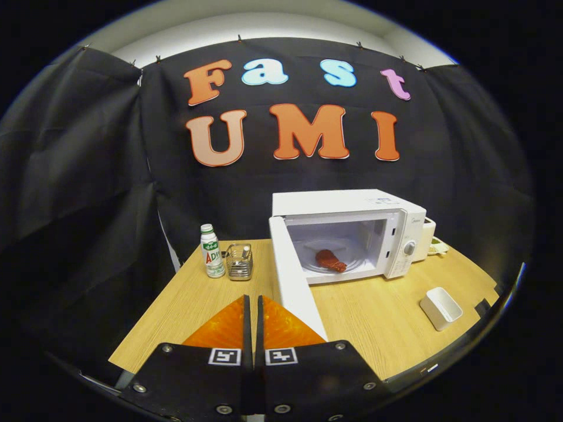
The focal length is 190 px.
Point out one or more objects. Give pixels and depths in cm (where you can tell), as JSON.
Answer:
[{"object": "microwave", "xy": [351, 231], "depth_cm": 66.3}, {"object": "bench", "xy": [199, 305], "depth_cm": 40.3}, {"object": "food", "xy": [331, 261], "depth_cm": 50.7}, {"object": "small white tray", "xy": [440, 308]}, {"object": "bottle", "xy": [211, 251], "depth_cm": 51.1}, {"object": "wire basket", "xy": [240, 261]}]

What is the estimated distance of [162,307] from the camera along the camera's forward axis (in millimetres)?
365

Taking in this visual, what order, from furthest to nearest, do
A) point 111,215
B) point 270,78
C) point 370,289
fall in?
point 270,78, point 111,215, point 370,289

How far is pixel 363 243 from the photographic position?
568mm

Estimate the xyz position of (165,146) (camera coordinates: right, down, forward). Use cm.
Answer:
(-54.3, -37.0, 75.1)

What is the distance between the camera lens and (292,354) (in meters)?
0.062

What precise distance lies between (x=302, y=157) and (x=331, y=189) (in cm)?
21.1

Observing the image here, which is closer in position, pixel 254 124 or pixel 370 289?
pixel 370 289

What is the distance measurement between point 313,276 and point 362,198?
284mm

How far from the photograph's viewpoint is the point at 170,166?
79.7 centimetres

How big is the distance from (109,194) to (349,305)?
93.5 cm

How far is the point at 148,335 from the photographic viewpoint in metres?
0.258

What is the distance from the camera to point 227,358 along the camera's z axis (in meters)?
0.055

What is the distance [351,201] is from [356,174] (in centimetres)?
41.6

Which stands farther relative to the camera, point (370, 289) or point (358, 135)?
point (358, 135)

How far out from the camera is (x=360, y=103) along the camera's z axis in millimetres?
737

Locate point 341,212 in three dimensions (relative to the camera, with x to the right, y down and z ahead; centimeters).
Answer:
(13.3, 0.3, 40.9)

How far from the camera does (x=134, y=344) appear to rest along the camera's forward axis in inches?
8.40
